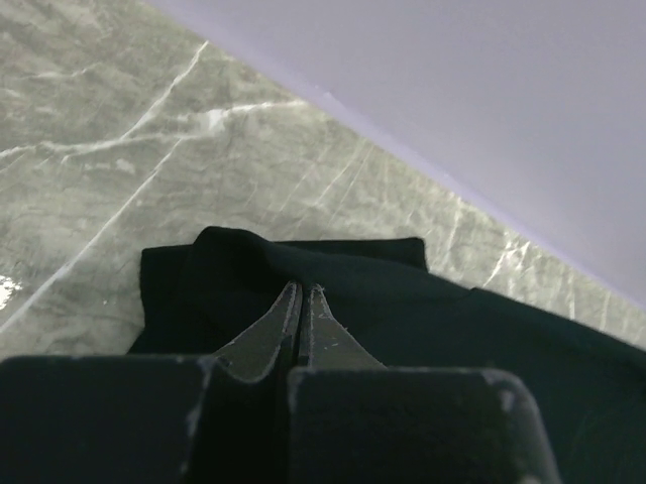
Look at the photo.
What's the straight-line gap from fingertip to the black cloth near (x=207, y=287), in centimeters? ~7.9 cm.
